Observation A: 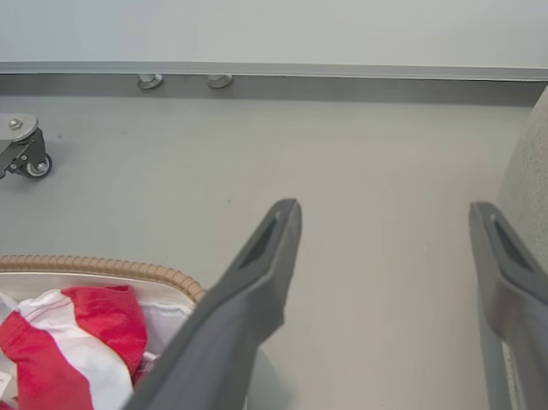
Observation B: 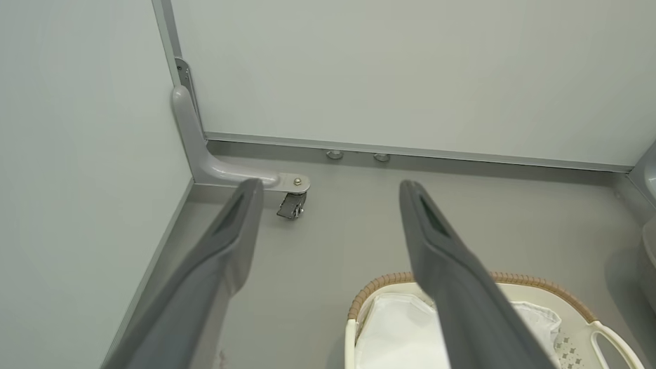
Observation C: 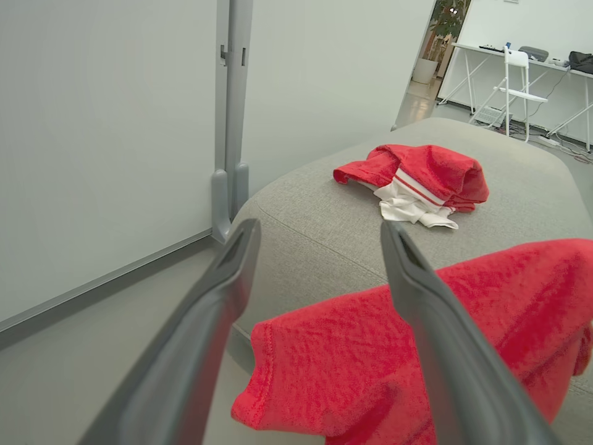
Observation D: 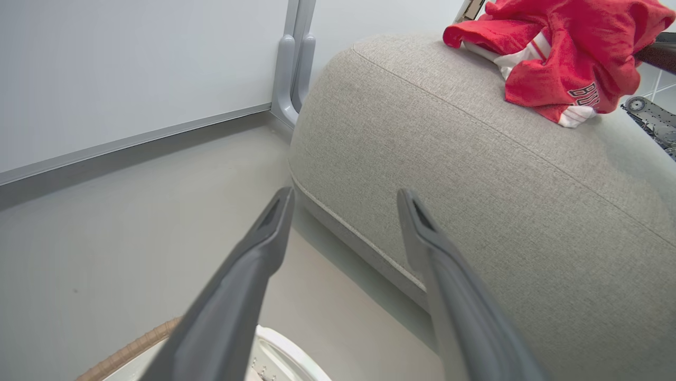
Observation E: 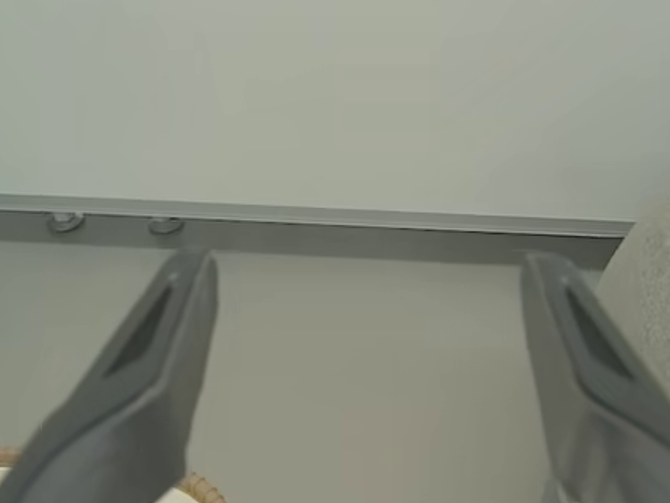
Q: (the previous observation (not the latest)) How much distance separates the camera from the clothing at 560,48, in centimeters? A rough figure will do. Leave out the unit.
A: 24
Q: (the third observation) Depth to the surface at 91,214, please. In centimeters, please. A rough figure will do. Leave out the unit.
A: 53
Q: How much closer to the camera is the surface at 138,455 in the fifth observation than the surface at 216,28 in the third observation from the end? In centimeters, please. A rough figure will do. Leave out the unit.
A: 46
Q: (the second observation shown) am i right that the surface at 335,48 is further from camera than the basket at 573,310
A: Yep.
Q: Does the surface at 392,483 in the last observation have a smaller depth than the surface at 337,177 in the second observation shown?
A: Yep.
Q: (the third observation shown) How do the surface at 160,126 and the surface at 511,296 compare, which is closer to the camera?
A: surface at 511,296
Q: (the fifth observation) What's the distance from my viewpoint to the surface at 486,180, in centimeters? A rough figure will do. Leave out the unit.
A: 70
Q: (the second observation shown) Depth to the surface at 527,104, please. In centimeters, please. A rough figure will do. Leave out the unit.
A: 63
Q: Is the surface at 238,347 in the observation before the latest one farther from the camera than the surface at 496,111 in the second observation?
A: Nope.
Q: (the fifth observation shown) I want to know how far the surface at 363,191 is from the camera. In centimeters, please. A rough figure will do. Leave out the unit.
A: 72
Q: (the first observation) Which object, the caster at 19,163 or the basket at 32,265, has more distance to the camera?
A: caster
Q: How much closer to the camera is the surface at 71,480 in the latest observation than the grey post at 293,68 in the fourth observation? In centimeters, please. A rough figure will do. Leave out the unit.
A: 54
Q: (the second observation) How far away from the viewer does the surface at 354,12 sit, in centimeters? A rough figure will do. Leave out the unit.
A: 52
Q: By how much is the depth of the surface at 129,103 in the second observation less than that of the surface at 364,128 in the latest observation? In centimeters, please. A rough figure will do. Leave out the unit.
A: 29
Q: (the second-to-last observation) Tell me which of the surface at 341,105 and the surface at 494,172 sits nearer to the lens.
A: surface at 494,172
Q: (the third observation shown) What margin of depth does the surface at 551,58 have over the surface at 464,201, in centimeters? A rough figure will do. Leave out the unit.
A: 244
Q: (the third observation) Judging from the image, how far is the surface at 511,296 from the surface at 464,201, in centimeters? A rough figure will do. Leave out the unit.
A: 33
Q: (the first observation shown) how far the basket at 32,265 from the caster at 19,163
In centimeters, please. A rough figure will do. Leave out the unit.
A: 29
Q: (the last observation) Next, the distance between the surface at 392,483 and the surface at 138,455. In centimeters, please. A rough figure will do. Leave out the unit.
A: 54
